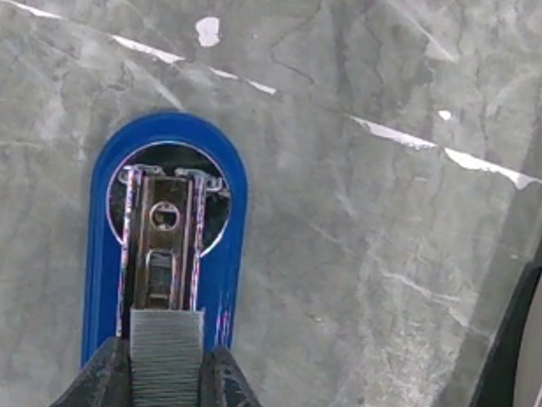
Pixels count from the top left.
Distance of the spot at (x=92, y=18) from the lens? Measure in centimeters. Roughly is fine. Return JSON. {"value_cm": 18}
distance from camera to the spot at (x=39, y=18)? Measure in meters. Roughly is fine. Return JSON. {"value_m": 0.18}
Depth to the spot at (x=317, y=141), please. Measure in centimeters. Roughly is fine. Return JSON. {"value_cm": 19}
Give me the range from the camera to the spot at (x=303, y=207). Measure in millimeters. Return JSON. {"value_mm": 188}
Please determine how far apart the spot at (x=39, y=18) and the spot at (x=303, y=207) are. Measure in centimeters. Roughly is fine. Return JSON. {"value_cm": 8}
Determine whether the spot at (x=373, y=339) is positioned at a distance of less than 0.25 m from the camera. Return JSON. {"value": true}
